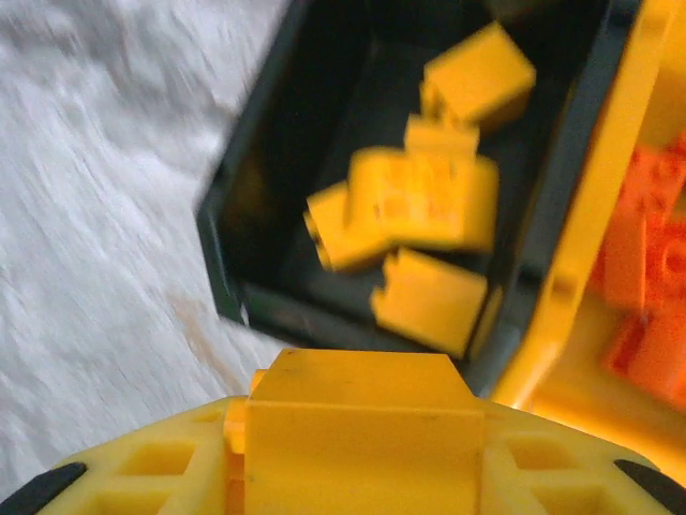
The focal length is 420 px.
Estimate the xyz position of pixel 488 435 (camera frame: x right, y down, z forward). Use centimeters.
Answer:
(2.4, 3.0, 7.1)

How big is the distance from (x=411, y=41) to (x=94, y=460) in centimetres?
22.1

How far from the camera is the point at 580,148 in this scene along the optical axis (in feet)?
0.421

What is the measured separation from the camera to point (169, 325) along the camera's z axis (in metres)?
0.234

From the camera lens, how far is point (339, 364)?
3.19 inches

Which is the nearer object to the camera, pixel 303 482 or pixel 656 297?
pixel 303 482

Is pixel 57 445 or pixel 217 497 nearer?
pixel 217 497

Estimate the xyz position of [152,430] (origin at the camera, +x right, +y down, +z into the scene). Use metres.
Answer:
(-0.034, 0.031, 0.074)

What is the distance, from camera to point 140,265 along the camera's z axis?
24.4cm

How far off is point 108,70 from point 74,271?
13.4cm

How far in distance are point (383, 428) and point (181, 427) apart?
0.125 ft

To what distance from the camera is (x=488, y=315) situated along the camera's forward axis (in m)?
0.146

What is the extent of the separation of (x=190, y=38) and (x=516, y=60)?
7.85 inches

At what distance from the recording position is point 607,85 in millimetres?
130

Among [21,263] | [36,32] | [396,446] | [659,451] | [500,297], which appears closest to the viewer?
[396,446]

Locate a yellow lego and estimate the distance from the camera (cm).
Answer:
(359, 386), 7.0 cm

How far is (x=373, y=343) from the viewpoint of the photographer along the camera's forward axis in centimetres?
16.6

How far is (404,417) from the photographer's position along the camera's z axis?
62 millimetres
